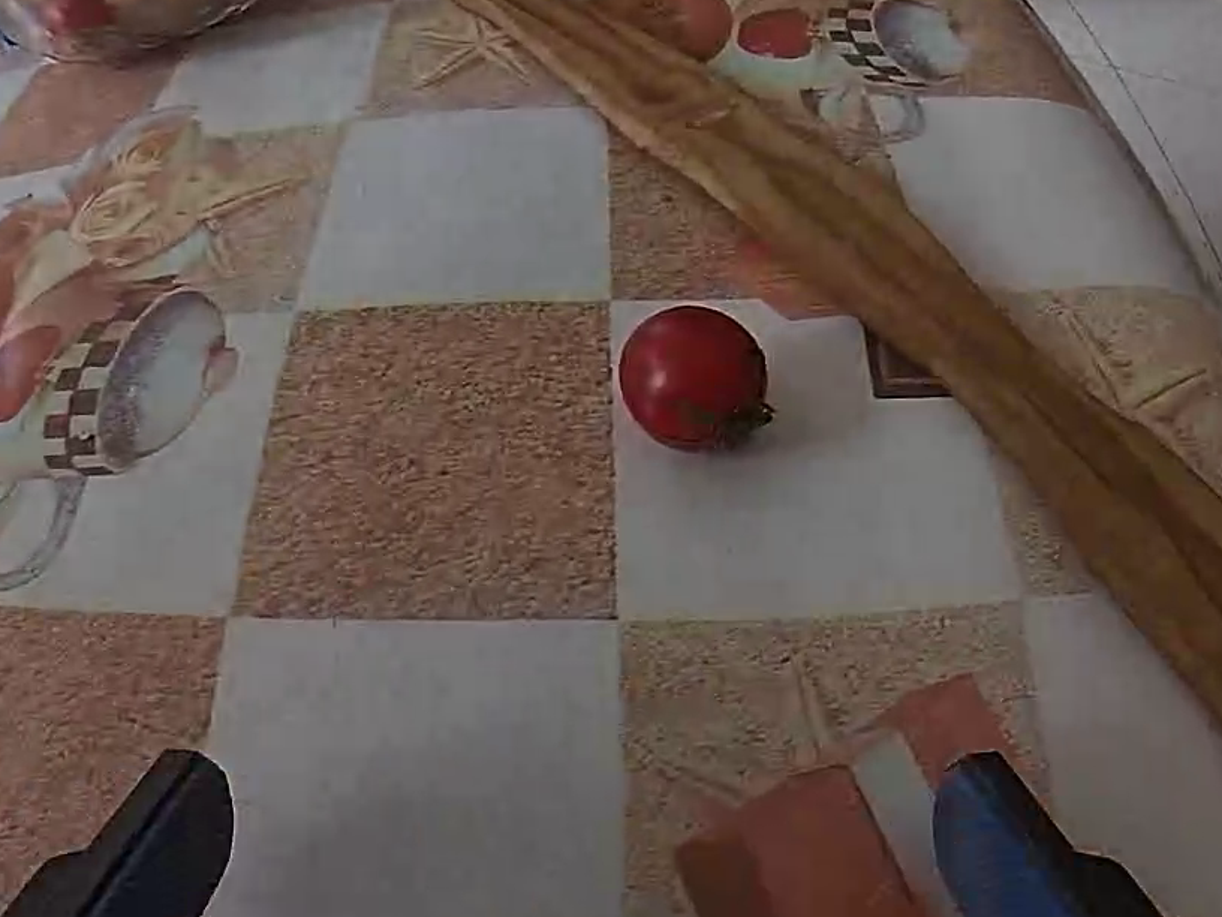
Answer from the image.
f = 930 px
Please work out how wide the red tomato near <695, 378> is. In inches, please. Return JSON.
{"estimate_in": 0.9}
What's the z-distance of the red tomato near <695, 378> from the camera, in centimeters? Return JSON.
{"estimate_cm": 13.7}
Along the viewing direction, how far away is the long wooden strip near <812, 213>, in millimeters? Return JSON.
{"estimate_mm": 165}
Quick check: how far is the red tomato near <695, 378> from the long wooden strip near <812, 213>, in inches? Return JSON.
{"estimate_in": 2.1}
